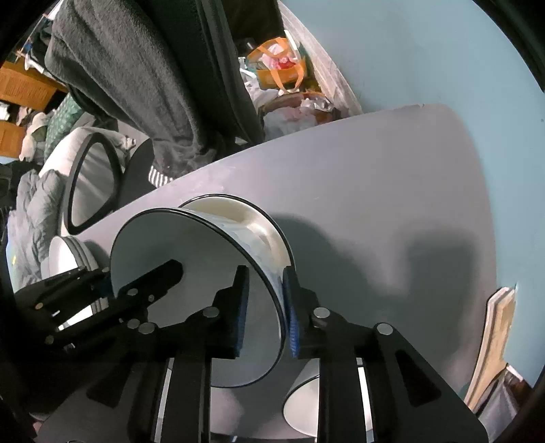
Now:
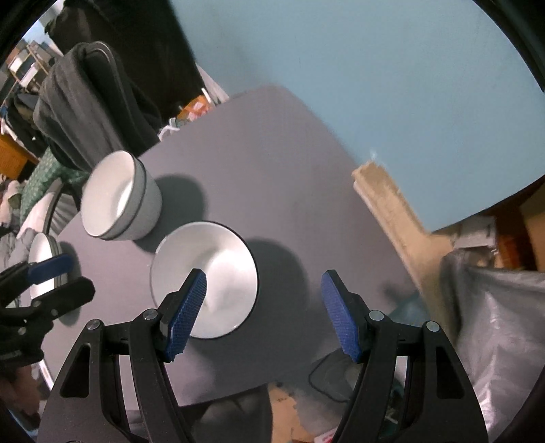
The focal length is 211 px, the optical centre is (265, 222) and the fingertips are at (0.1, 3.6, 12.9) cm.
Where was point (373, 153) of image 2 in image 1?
[517, 285]
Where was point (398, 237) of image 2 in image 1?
[486, 361]
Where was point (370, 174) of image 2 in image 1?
[506, 312]
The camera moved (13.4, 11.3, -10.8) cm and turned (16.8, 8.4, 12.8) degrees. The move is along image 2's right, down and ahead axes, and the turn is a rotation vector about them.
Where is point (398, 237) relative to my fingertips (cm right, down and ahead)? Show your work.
Match in image 1: (486, 361)
Lens distortion: too large to triangulate
Estimated depth ≈ 19.3 cm
Right of the camera ≈ 14.3 cm
Down from the camera ≈ 1.6 cm
From the fingertips = (right, down, depth) - fingertips = (14.3, 1.6, 19.3) - (0.1, 3.6, 12.9) = (14.2, -2.0, 6.4) cm
Between the fingers? no
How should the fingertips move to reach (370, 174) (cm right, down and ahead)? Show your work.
Match in image 1: (506, 312)
Lens distortion: too large to triangulate
Estimated depth ≈ 20.7 cm
Right of the camera ≈ 11.6 cm
Down from the camera ≈ -5.2 cm
From the fingertips = (right, down, depth) - fingertips = (11.6, -5.2, 20.7) - (0.1, 3.6, 12.9) = (11.5, -8.8, 7.8) cm
Between the fingers? no
